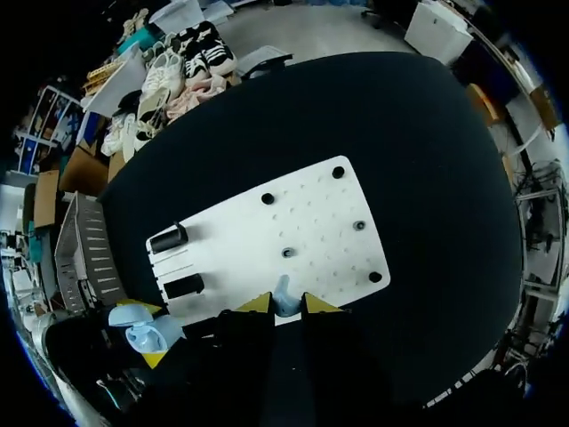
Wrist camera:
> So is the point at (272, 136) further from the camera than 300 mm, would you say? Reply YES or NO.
NO
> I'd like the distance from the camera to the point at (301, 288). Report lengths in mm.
196 mm
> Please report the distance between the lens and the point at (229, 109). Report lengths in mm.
222 mm
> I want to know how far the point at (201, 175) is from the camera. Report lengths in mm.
222 mm
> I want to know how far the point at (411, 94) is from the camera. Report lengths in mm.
195 mm
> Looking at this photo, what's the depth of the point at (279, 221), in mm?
201 mm
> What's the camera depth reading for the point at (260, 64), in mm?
883 mm
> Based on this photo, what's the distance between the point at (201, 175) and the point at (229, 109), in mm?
104 mm
